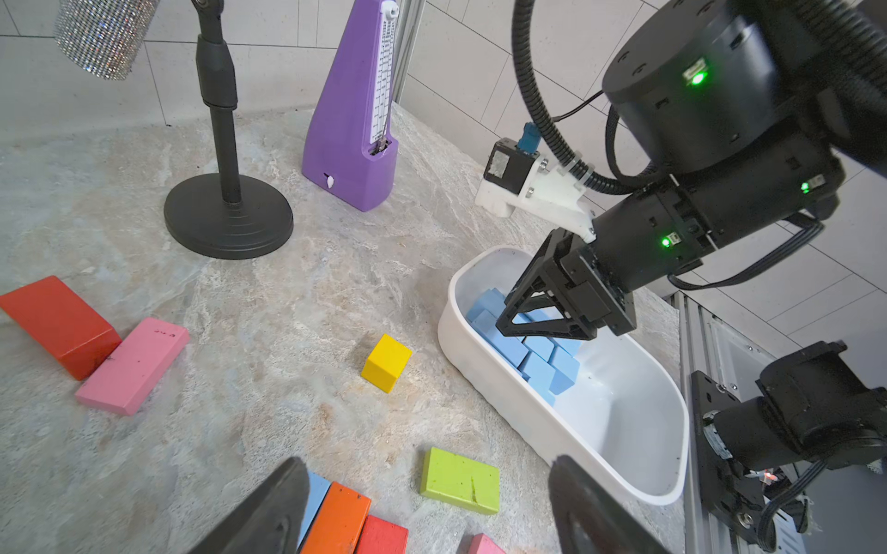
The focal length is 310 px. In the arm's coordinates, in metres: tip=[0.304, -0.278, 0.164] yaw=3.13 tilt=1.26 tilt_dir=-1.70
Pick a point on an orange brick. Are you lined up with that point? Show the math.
Orange brick: at (337, 520)
Going straight down, the gripper lands at: (357, 537)
Offset right in the image ~ -0.013 m
Offset up in the image ~ 0.008 m
Image right, in the arm's axes = (cos(yaw), sin(yaw)) = (cos(3.13), sin(3.13)) = (-1.000, 0.012)
Image up, in the arm's axes = (-sin(yaw), cos(yaw)) = (-0.012, -1.000)
Move = offset right * image right + offset up * image up = -0.013 * (-1.000, 0.012) + 0.008 * (-0.012, -1.000) = (0.013, -0.008) m
Target = tip + move = (0.304, -0.278) + (0.013, -0.008) = (0.317, -0.286) m
Distance to move = sqrt(0.013**2 + (-0.008)**2) = 0.015 m
Lined up (within 0.02 m)? 0.015 < 0.02, so yes
